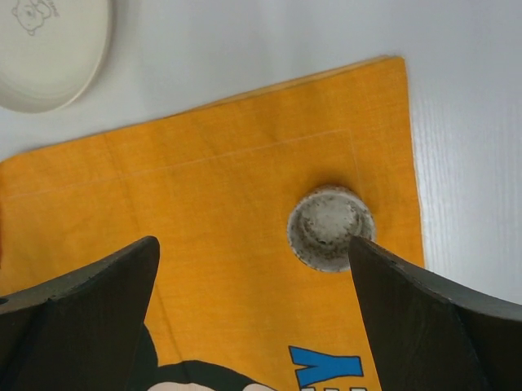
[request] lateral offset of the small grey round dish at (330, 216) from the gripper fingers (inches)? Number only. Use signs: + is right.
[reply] +2.7
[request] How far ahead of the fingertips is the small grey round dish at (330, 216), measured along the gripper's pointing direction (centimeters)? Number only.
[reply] 9.5
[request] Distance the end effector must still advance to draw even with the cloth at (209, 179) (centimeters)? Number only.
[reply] 13.5
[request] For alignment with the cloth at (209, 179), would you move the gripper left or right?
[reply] left
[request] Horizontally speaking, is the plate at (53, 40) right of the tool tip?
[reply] no
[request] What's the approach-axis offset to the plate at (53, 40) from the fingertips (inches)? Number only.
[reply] 9.3
